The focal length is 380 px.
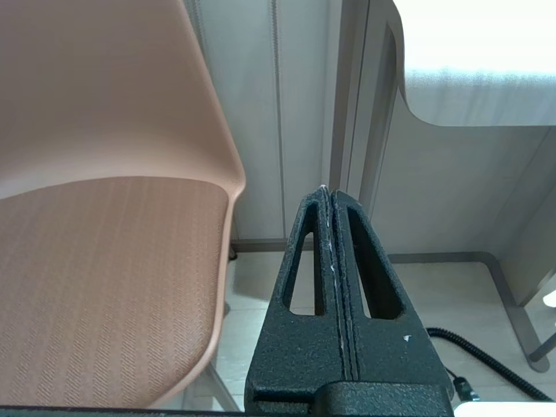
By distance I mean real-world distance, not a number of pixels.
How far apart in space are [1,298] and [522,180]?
999mm

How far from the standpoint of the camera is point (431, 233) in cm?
101.6

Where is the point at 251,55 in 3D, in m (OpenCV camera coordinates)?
(-0.048, -0.271, 0.674)

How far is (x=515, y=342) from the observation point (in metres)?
0.941

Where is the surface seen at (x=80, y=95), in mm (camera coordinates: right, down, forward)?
(-268, -153, 521)

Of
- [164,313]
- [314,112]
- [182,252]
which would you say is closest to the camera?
[164,313]

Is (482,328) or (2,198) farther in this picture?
(482,328)

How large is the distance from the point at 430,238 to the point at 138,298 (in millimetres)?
842

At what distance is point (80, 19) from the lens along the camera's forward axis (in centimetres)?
46.0

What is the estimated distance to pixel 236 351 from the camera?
88.7 cm

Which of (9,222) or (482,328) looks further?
(482,328)

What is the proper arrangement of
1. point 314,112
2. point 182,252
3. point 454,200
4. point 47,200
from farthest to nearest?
point 454,200, point 314,112, point 47,200, point 182,252

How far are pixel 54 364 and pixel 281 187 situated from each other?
2.085ft

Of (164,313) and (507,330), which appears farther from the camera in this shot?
(507,330)

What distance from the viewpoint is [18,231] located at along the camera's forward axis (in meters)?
0.521

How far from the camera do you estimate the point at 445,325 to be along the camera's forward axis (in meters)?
0.957

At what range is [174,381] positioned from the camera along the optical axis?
37.3cm

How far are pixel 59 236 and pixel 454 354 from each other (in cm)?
89.3

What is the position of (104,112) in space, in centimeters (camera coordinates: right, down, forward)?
(-24.6, -13.5, 54.3)

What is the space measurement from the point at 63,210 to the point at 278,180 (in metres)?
0.486

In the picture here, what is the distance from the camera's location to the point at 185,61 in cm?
49.8

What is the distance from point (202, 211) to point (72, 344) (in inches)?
8.61

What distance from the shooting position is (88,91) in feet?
1.700
